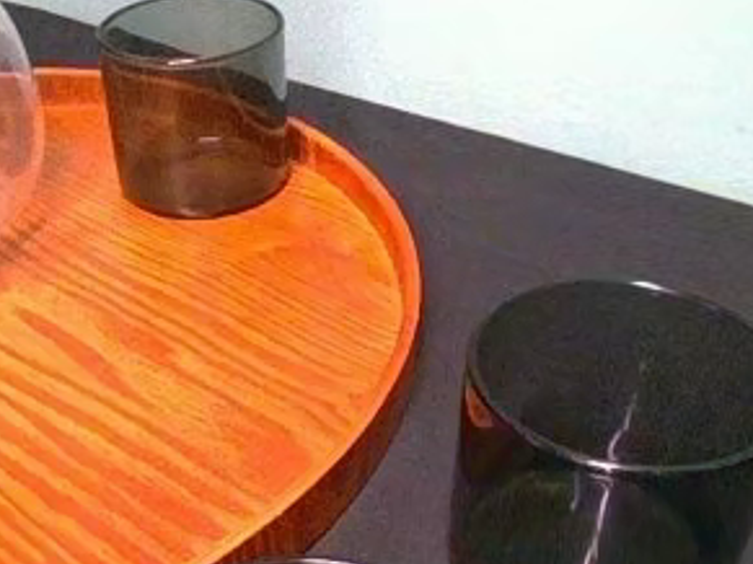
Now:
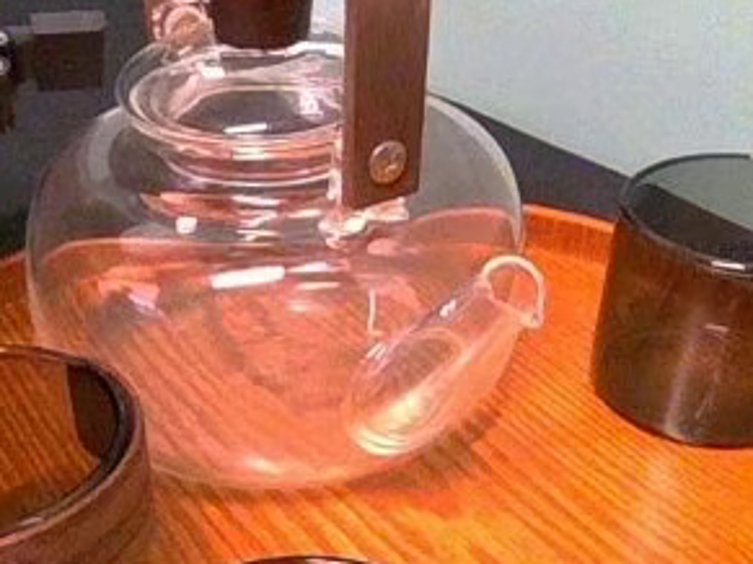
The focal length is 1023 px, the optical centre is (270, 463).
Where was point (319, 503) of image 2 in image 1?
out of view
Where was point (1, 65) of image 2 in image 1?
out of view
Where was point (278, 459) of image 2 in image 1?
out of view
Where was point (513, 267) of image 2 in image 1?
out of view
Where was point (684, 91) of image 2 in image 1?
out of view
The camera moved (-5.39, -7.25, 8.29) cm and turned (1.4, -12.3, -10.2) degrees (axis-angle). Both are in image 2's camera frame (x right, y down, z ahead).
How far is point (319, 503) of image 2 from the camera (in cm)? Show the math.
Match in image 1: out of view, so can't triangulate
Depth by eye: about 28.2 cm
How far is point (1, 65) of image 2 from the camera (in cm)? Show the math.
Match in image 1: out of view, so can't triangulate
Depth by eye: about 24.6 cm
